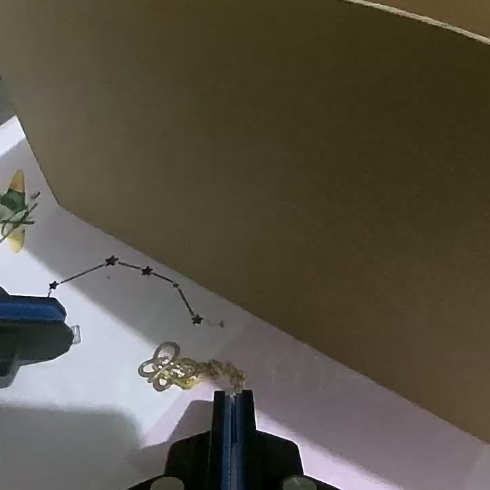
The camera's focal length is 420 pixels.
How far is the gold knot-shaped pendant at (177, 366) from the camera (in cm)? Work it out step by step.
True span ≈ 3.5 cm
Endpoints: (140, 366), (238, 368)
Span in pixels = √((238 − 140)² + (368 − 366)²) = 98 px
Distance = focal length × true span ÷ span in pixels = 420 × 3.5 ÷ 98 = 15.0 cm
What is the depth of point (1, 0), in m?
0.10
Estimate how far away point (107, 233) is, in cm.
18.2
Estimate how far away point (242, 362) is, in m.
0.14
